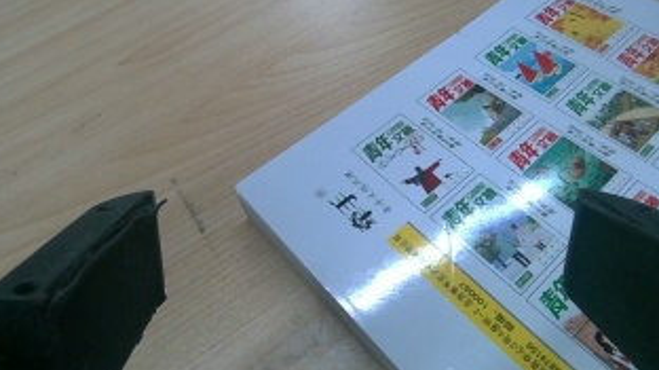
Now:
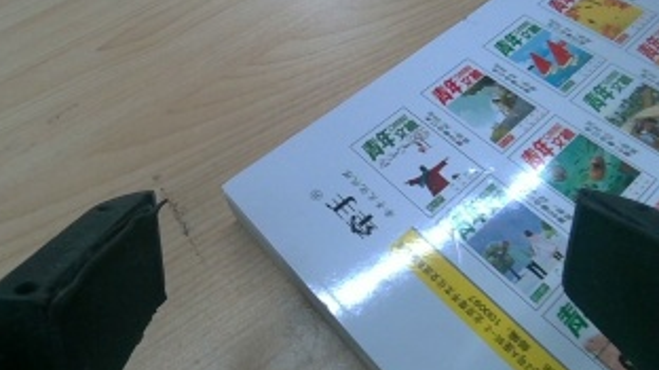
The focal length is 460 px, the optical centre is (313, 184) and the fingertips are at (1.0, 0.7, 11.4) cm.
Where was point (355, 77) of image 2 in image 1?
[357, 86]
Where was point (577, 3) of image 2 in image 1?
[562, 16]
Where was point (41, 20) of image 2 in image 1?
[66, 37]
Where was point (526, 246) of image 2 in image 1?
[512, 238]
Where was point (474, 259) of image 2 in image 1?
[464, 250]
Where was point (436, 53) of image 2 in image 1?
[431, 64]
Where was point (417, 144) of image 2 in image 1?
[412, 147]
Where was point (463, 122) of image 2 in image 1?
[455, 126]
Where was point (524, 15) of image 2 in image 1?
[513, 28]
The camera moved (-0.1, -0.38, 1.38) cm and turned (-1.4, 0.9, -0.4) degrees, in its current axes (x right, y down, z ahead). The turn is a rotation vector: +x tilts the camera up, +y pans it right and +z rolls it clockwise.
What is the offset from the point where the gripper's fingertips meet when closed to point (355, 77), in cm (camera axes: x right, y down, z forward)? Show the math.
Same point in image 1: (357, 86)
Lens distortion: small
Corrected for the turn = (357, 86) rotated by (1.4, -0.9, 0.4) degrees = (351, 75)
Shift in x = 351 − 355 = -4 px, too small to triangulate
Depth ≈ 18.7 cm
Right of the camera = (x − centre x) × depth ÷ focal length = (355 − 313) × 18.7 ÷ 460 = 1.7 cm
Down from the camera = (y − centre y) × depth ÷ focal length = (77 − 184) × 18.7 ÷ 460 = -4.3 cm
From the fingertips = (right, down, depth) − fingertips = (1.7, -4.3, 18.7) − (1.0, 0.7, 11.4) = (0.7, -5.0, 7.3) cm
Between the fingers? no
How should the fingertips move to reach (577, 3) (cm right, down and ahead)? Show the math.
Same point in image 1: (562, 16)
Lens distortion: small
Corrected for the turn = (562, 16) rotated by (1.4, -0.9, 0.4) degrees = (556, 6)
Shift in x = 556 − 577 = -21 px
Pixels from centre = 556 − 313 = 243 px
Depth = (focal length × move right − pixels from centre × move ahead) ÷ shift = (460 × (-0.1) − 243 × 1.38) ÷ (-21) = (-46 − 335.34) ÷ (-21) = -381.34 ÷ (-21) = 18.2 cm
Right of the camera = (x − centre x) × depth ÷ focal length = (577 − 313) × 18.2 ÷ 460 = 10.4 cm
Down from the camera = (y − centre y) × depth ÷ focal length = (3 − 184) × 18.2 ÷ 460 = -7.2 cm
From the fingertips = (right, down, depth) − fingertips = (10.4, -7.2, 18.2) − (1.0, 0.7, 11.4) = (9.4, -7.9, 6.8) cm
Between the fingers? no
